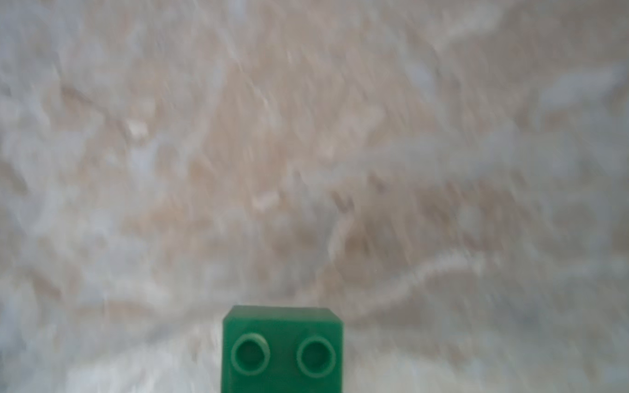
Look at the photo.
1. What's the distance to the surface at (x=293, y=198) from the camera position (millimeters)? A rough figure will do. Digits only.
132
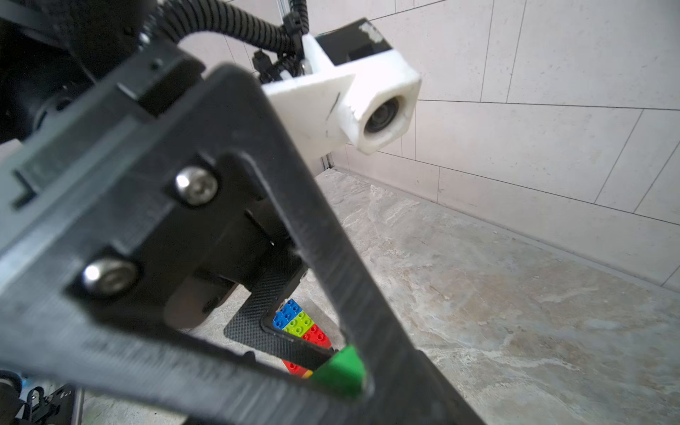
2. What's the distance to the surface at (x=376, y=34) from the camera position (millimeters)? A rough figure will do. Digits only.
89
